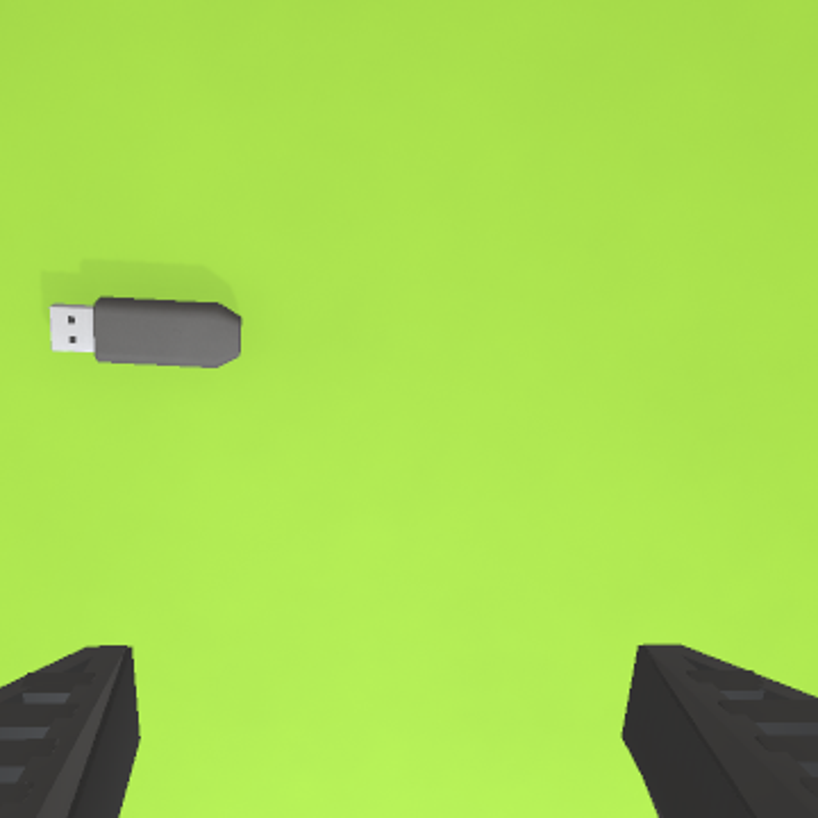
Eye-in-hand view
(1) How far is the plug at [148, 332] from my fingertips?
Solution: about 13.0 centimeters
